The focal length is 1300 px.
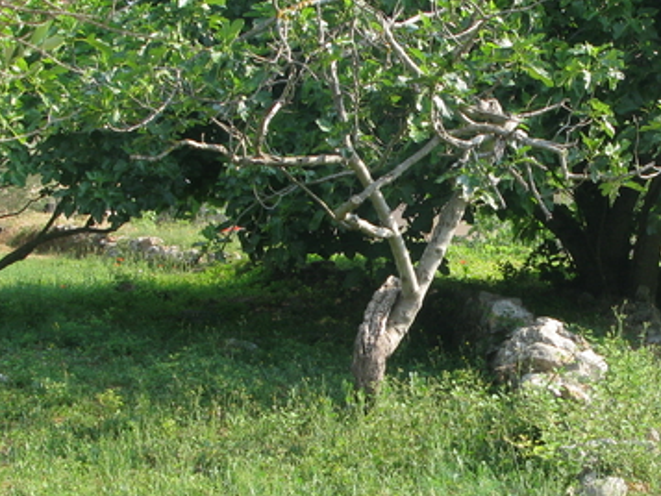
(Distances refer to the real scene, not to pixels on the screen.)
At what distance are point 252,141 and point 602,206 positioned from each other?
4307mm

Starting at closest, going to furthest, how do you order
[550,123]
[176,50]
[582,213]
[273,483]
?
[273,483]
[176,50]
[550,123]
[582,213]

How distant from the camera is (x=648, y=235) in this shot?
34.4 ft

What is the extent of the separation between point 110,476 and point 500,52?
334cm

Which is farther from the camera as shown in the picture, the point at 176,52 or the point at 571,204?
the point at 571,204

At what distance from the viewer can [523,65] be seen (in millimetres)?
7758

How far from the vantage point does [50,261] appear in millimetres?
17661

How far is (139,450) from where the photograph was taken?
692 cm

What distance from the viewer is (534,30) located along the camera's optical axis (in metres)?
8.59

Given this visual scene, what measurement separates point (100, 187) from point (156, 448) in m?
3.31

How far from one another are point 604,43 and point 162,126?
315 cm

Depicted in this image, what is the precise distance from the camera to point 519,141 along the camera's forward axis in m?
7.79

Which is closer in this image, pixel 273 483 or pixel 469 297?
pixel 273 483

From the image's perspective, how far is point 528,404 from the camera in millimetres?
6914

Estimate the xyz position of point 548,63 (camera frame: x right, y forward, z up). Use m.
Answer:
(1.43, 8.49, 1.22)

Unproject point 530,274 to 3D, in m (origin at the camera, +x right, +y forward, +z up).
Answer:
(2.14, 13.86, -0.29)

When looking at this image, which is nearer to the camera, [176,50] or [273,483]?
[273,483]

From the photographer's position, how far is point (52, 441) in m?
7.14

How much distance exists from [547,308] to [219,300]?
321 cm

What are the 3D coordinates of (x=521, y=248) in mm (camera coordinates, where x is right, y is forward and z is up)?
(2549, 17318, -9)

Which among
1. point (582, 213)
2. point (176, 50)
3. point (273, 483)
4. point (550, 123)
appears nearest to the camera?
point (273, 483)

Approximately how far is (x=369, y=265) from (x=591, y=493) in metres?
4.11

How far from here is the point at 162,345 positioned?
33.3ft
